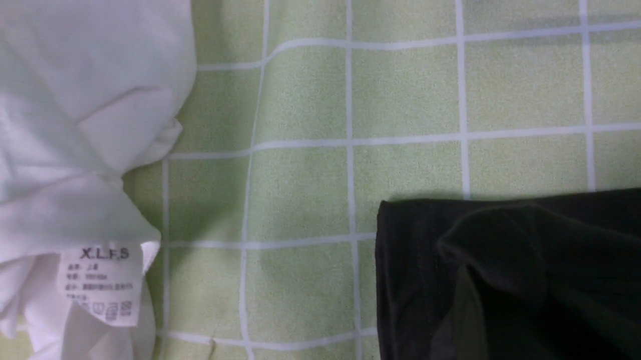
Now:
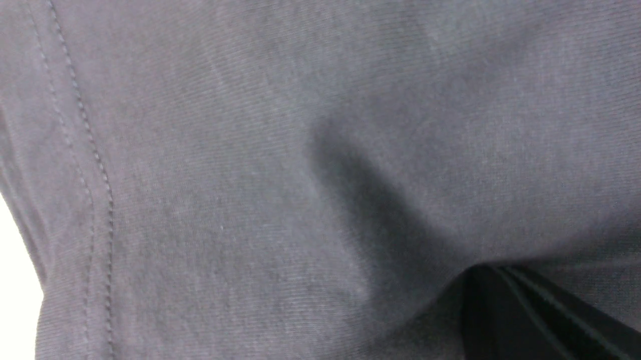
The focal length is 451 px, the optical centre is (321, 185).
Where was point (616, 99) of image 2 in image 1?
out of view
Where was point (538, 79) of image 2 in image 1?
out of view
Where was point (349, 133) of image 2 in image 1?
out of view
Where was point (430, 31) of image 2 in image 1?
out of view
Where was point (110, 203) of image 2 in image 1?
out of view
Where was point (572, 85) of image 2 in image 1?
out of view
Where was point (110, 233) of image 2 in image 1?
out of view
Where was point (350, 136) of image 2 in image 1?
out of view
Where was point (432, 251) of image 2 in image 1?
out of view
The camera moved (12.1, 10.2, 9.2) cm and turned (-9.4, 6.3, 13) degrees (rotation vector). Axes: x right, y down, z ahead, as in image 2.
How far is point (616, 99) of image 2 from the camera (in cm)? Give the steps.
Same point in image 1: out of view, so can't triangulate
Depth ≈ 9.3 cm
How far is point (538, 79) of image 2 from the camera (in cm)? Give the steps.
Same point in image 1: out of view, so can't triangulate
Depth ≈ 9.4 cm
